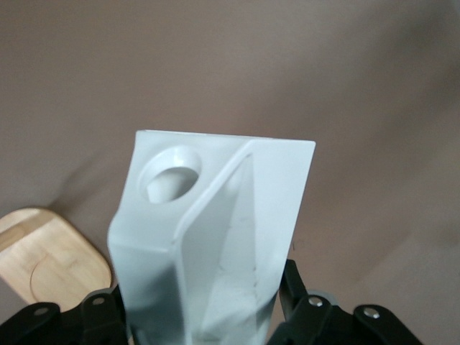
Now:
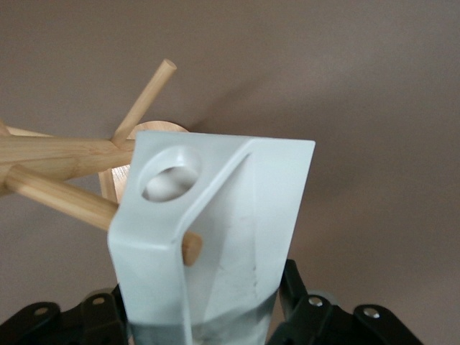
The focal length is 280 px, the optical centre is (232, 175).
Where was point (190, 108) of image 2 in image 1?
[44, 193]
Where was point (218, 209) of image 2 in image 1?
moved
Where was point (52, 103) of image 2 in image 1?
out of view
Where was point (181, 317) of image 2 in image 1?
moved
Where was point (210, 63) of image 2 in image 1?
[49, 157]
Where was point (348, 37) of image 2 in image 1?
[149, 113]
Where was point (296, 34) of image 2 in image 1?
[109, 121]
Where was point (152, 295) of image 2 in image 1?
moved
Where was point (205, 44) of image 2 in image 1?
[41, 145]
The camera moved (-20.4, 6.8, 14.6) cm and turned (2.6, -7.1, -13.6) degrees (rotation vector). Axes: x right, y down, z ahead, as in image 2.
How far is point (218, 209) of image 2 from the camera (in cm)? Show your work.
Match in image 1: it moved, so can't triangulate
Estimated depth: about 12.6 cm
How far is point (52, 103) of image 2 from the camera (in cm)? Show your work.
Match in image 1: out of view, so can't triangulate
Estimated depth: about 34.2 cm
